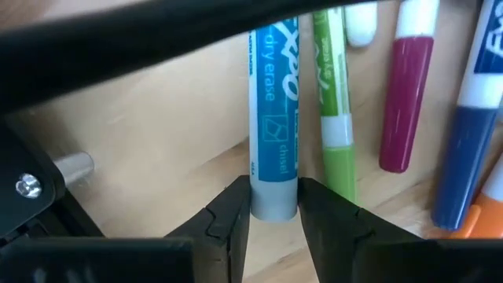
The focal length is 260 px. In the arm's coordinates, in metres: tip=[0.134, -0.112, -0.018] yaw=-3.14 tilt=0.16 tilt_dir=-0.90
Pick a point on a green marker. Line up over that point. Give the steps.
Green marker: at (328, 18)
Going straight down, the gripper lands at: (276, 188)
Gap right in the picture ≈ 0.016 m
Gap up in the picture ≈ 0.064 m
Picture right, in the arm's axes = (cos(yaw), sin(yaw)) = (cos(-3.14), sin(-3.14)) = (-1.000, -0.002)
Picture up, in the arm's axes = (-sin(yaw), cos(yaw)) = (0.002, -1.000)
Move = gap right × picture right + gap up × picture up = 0.016 × (-1.000, -0.002) + 0.064 × (0.002, -1.000) = (-0.016, -0.064) m
New position = tip + move = (0.134, -0.112) + (-0.016, -0.064) = (0.118, -0.176) m
Distance to move = √((-0.016)² + (-0.064)²) = 0.066 m
Lined up already (within 0.02 m)? 0.066 ≥ 0.02, so no
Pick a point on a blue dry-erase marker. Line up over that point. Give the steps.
Blue dry-erase marker: at (275, 38)
Going straight down, the gripper lands at: (276, 188)
Gap right in the picture ≈ -0.001 m
Gap up in the picture ≈ 0.057 m
Picture right, in the arm's axes = (cos(yaw), sin(yaw)) = (cos(-3.14), sin(-3.14)) = (-1.000, -0.002)
Picture up, in the arm's axes = (-sin(yaw), cos(yaw)) = (0.002, -1.000)
Move = gap right × picture right + gap up × picture up = -0.001 × (-1.000, -0.002) + 0.057 × (0.002, -1.000) = (0.001, -0.057) m
New position = tip + move = (0.134, -0.112) + (0.001, -0.057) = (0.135, -0.169) m
Distance to move = √(0.001² + (-0.057)²) = 0.057 m
Lined up already (within 0.02 m)? 0.057 ≥ 0.02, so no
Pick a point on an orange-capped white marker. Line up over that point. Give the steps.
Orange-capped white marker: at (482, 226)
Going straight down, the gripper lands at: (276, 188)
Gap right in the picture ≈ 0.076 m
Gap up in the picture ≈ -0.008 m
Picture right, in the arm's axes = (cos(yaw), sin(yaw)) = (cos(-3.14), sin(-3.14)) = (-1.000, -0.002)
Picture up, in the arm's axes = (-sin(yaw), cos(yaw)) = (0.002, -1.000)
Move = gap right × picture right + gap up × picture up = 0.076 × (-1.000, -0.002) + (-0.008) × (0.002, -1.000) = (-0.076, 0.008) m
New position = tip + move = (0.134, -0.112) + (-0.076, 0.008) = (0.058, -0.104) m
Distance to move = √((-0.076)² + 0.008²) = 0.076 m
Lined up already (within 0.02 m)? 0.076 ≥ 0.02, so no
